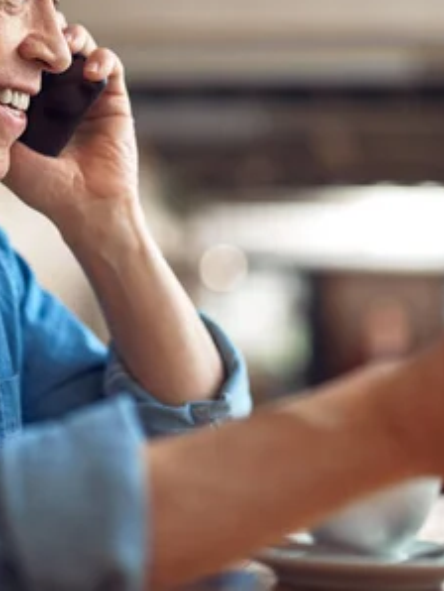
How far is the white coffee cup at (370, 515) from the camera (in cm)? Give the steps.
Edges: (313, 539), (441, 485)
True size: about 9.4 cm
Size in pixels = sqrt((441 - 313)^2 + (539 - 485)^2) = 139 px
Focal length: about 1410 px
Distance = focal length * true size / size in pixels = 1410 * 9.4 / 139 = 95.4 cm
